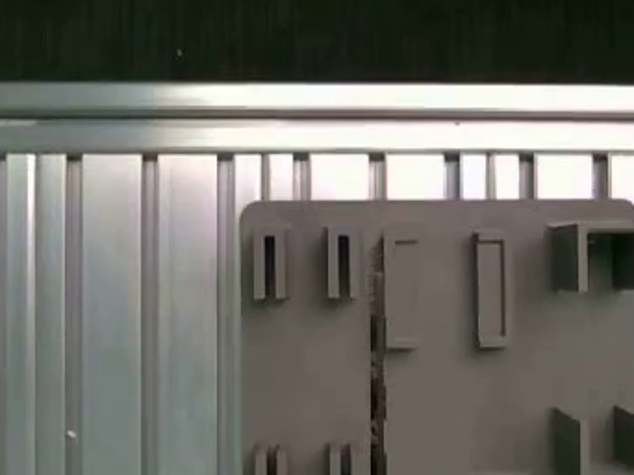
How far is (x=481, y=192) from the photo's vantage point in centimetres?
38.7

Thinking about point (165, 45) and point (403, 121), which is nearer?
point (403, 121)

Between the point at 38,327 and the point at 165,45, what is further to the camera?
the point at 165,45

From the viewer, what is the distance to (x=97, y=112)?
38.9 cm

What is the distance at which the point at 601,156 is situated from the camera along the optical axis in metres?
0.391

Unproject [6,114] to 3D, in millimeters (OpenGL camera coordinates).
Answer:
(-162, 64, -389)

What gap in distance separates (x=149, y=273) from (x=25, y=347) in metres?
0.075

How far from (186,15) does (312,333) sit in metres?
0.946

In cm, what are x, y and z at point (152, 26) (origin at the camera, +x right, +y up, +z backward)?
(-26.4, 33.9, -120.4)

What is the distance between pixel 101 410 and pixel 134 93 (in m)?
0.166

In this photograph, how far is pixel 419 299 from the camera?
37.6 cm

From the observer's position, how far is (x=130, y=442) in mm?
380

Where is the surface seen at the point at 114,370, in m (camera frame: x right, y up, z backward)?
(-0.105, -0.069, -0.381)

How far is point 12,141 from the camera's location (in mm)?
386

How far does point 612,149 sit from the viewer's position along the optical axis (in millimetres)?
388

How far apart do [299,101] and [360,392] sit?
0.505 feet

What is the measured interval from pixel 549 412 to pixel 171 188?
0.748 ft

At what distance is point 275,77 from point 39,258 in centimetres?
86.6

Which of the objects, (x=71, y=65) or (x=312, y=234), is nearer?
(x=312, y=234)

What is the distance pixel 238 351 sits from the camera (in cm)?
38.0

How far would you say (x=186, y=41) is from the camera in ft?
3.948
